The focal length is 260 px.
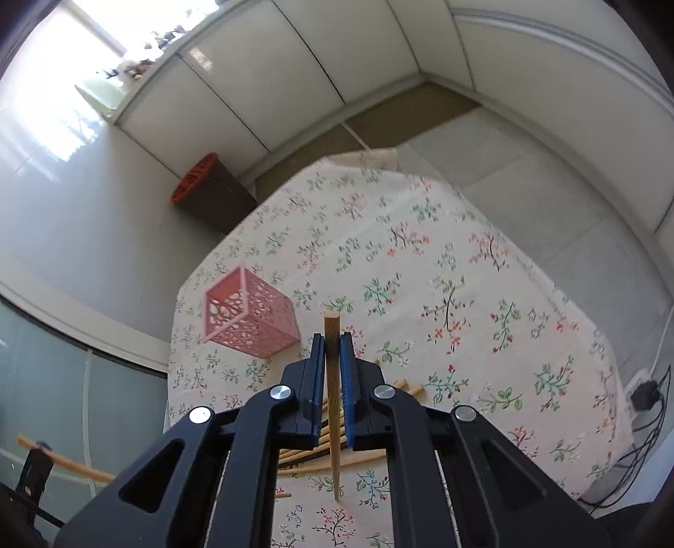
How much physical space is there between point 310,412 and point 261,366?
29.3cm

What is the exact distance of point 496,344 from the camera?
0.213 metres

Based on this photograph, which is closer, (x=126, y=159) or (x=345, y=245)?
(x=345, y=245)

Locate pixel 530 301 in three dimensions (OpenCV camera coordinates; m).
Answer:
(0.203, 0.023, 0.208)

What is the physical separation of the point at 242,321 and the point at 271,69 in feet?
3.322

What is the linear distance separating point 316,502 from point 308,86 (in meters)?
1.239

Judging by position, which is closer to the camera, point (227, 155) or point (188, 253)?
point (188, 253)

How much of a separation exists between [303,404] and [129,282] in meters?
0.775

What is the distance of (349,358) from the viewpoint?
98 mm

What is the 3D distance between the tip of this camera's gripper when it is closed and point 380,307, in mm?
175

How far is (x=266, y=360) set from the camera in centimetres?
34.2

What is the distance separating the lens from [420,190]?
34.2cm

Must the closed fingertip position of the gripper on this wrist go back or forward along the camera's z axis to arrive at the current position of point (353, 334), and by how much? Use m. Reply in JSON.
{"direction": "forward", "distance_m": 0.168}

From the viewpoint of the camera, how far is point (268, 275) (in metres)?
0.413

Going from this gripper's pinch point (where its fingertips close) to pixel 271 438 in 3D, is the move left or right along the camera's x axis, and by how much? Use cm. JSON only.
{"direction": "left", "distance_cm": 1.8}

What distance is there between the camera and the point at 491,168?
23.21 inches

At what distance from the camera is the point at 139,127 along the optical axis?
73.7 centimetres

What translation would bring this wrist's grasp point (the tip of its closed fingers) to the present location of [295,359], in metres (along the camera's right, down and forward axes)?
(-0.048, 0.067, 0.190)

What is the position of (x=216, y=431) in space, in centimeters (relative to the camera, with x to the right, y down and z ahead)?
(-3.5, 4.6, 6.3)

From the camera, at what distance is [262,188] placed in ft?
3.626

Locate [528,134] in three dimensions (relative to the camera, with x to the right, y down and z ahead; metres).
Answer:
(0.637, -0.469, 0.563)

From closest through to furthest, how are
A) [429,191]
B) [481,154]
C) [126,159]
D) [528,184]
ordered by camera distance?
[429,191]
[528,184]
[481,154]
[126,159]

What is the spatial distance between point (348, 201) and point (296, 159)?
0.805 m

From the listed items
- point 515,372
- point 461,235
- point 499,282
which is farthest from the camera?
point 461,235

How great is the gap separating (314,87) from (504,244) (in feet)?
3.333

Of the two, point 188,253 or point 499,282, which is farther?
point 188,253

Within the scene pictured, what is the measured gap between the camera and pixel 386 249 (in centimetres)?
32.6
